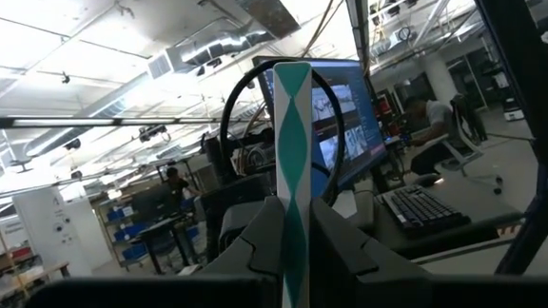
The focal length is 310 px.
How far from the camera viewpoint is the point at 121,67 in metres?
3.645

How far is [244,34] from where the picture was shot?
146.88 inches

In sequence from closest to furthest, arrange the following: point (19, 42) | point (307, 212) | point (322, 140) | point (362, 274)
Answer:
point (362, 274)
point (307, 212)
point (322, 140)
point (19, 42)

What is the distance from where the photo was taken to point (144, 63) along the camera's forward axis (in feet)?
12.258

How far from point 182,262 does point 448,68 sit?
5316 mm

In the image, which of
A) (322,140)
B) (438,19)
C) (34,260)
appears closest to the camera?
(322,140)

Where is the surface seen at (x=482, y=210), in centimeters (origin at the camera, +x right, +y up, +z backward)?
(53.5, -14.5, -79.4)

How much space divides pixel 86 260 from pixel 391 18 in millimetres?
6190

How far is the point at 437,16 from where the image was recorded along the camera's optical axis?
5.006 metres

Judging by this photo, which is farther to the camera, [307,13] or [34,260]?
[34,260]

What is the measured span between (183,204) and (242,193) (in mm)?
4660

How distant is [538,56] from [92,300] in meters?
0.490

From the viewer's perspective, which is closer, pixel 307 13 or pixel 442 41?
pixel 307 13

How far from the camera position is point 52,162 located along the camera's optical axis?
468.5 cm

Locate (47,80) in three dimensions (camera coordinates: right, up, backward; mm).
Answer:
(-2454, 797, -3252)

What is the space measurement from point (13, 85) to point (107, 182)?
2253 millimetres

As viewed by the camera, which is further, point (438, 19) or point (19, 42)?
point (438, 19)

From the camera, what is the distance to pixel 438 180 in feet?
3.915

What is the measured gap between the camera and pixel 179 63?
3695mm

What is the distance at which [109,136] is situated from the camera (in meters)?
5.002

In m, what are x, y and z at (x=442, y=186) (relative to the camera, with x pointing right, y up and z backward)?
(0.595, -0.116, -1.093)

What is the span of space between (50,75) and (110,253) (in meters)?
3.080

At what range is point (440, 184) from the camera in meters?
1.128
